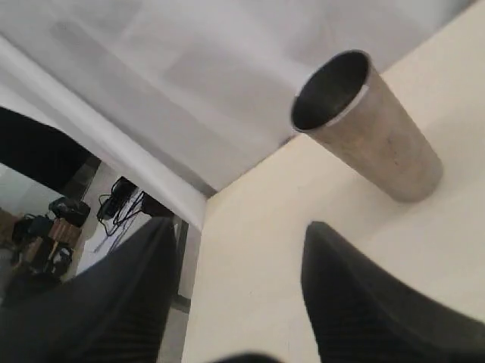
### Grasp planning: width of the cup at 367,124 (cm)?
7.1 centimeters.

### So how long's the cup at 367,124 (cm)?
15.6 centimeters.

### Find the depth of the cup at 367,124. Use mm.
301 millimeters.

